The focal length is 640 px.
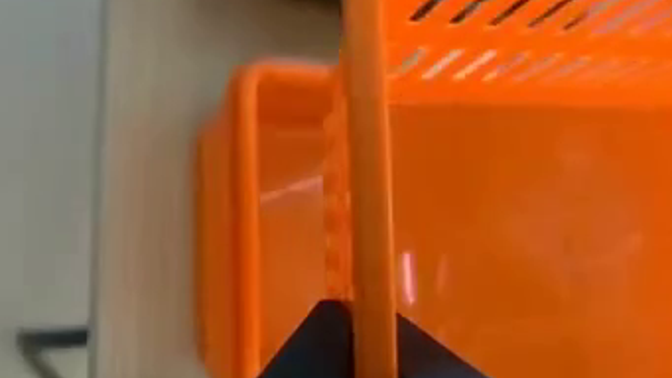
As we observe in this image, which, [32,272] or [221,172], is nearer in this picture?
[221,172]

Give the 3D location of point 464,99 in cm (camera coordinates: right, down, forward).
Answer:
(3.3, -2.3, 17.1)

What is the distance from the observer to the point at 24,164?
13.18 inches

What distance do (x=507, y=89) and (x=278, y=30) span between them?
0.12 meters

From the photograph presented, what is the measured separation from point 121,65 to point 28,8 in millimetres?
153

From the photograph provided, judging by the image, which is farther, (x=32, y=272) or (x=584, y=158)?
(x=32, y=272)

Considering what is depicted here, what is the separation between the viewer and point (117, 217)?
0.728ft

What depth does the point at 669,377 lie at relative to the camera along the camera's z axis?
180 mm

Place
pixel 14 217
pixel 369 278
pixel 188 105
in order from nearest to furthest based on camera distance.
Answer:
pixel 369 278 < pixel 188 105 < pixel 14 217

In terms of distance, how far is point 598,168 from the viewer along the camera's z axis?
0.588 feet

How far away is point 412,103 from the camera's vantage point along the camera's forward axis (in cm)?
16.8

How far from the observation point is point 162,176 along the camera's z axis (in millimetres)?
231

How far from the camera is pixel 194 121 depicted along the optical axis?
237 mm

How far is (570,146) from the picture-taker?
17.8 centimetres

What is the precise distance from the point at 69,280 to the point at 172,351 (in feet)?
0.47

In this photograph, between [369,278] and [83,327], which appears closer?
[369,278]

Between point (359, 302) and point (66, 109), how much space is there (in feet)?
1.02

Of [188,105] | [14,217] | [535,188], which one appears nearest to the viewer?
[535,188]

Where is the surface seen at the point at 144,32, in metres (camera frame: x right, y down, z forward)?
(-0.068, -0.055, 0.227)

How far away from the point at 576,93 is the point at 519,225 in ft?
0.12

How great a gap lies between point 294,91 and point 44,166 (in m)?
0.19

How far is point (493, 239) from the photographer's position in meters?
0.17

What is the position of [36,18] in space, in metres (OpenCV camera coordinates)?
(-0.159, -0.090, 0.338)
